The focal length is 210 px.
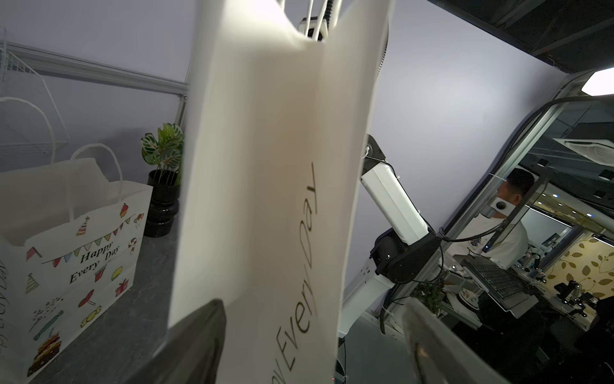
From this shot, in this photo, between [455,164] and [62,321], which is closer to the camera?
[62,321]

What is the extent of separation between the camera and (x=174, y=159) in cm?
62.3

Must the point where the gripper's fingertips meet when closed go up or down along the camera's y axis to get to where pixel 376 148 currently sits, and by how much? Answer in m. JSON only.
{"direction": "up", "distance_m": 0.112}

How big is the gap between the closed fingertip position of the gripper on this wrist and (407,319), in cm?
4.3

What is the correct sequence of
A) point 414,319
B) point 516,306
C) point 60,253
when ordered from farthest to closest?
point 516,306 → point 60,253 → point 414,319

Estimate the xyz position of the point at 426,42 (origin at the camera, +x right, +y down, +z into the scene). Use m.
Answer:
(0.338, -0.398, 0.623)

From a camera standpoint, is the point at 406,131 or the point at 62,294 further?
the point at 406,131

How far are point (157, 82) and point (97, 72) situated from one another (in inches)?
6.11

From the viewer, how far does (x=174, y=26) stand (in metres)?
0.63

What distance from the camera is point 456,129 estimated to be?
65.8cm

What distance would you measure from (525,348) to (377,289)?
5.767ft

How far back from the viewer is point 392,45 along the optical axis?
2.102 ft

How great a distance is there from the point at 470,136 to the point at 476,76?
6.13 inches

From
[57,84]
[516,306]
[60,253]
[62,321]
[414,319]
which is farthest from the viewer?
[516,306]

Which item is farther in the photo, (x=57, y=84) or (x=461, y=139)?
(x=461, y=139)

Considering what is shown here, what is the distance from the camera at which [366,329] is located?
0.77 m

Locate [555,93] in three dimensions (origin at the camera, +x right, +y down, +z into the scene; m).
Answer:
(0.667, -0.243, 0.581)

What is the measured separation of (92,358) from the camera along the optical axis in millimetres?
396

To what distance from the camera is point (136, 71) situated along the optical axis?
594 millimetres

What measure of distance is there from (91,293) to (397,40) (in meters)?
0.92

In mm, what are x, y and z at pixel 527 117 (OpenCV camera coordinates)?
(620, -190, 611)

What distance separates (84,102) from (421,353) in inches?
30.53

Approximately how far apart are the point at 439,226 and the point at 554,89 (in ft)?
1.51

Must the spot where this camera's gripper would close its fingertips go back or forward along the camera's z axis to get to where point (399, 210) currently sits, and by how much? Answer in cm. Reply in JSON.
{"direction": "forward", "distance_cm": 30.1}

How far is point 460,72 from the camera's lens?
2.046 feet

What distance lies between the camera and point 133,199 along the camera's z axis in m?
0.41

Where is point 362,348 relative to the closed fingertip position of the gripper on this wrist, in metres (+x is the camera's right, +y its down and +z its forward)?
(0.171, 0.434, 0.606)
